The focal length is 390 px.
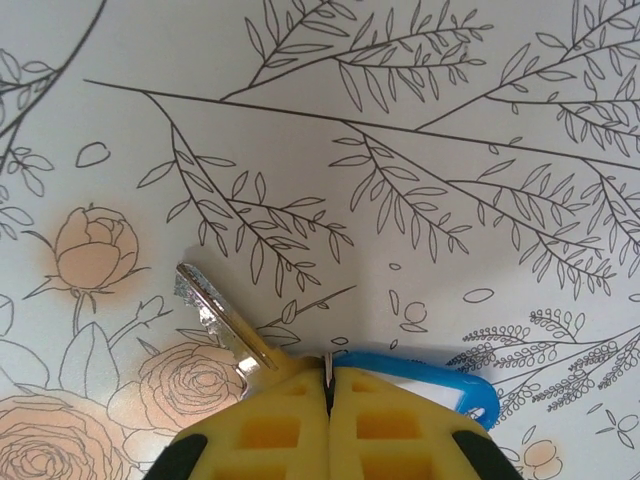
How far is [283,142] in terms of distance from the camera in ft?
0.26

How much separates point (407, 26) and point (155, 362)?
3.57 inches

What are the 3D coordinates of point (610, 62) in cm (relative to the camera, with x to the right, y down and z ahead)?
(6.3, -3.9, 8.4)

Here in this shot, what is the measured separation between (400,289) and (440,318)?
0.01 metres

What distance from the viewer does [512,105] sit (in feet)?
0.28

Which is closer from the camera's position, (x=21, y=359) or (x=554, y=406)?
(x=21, y=359)

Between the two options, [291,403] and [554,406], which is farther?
[554,406]

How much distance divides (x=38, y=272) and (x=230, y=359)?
0.04m

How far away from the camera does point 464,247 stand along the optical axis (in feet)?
0.30

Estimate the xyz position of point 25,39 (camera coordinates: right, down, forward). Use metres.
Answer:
(-0.052, -0.035, 0.068)

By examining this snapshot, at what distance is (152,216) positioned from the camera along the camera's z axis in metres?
0.08

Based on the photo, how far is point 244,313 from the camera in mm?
90

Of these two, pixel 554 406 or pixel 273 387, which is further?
pixel 554 406

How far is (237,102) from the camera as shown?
76mm

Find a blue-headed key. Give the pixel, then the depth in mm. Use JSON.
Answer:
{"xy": [440, 378], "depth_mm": 101}

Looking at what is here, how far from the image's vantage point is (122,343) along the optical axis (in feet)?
0.29

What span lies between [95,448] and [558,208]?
4.99 inches

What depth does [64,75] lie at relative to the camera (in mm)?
70

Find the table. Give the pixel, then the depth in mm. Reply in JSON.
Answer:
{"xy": [420, 120], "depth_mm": 82}
